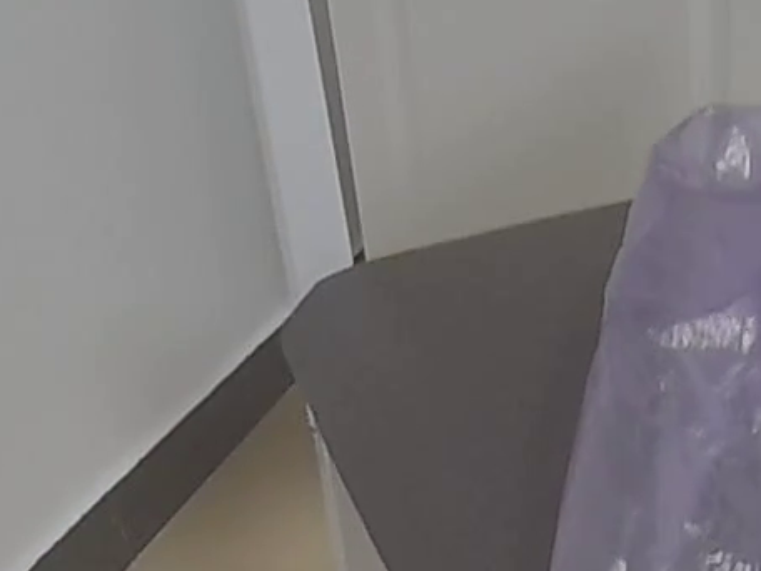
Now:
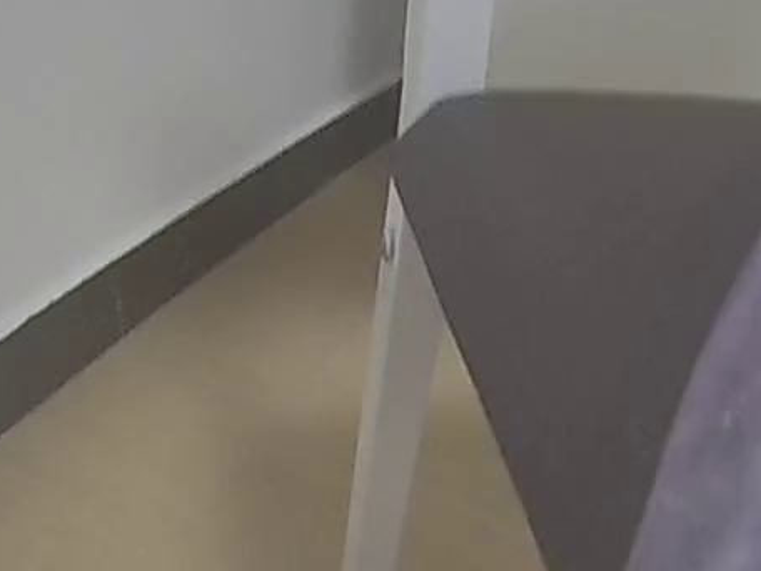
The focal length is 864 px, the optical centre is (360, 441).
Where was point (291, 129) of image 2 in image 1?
[253, 331]
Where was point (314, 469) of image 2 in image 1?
out of view
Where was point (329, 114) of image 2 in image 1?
[283, 311]
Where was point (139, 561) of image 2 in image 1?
out of view
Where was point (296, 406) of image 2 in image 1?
out of view
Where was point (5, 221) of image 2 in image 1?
out of view
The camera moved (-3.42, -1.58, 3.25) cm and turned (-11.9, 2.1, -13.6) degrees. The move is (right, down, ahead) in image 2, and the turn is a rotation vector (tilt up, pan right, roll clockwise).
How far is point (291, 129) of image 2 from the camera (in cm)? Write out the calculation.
In image 1: (253, 331)
Lens distortion: too large to triangulate
Depth ≈ 98.6 cm
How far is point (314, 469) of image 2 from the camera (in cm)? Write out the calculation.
In image 1: out of view, so can't triangulate
Depth ≈ 75.6 cm
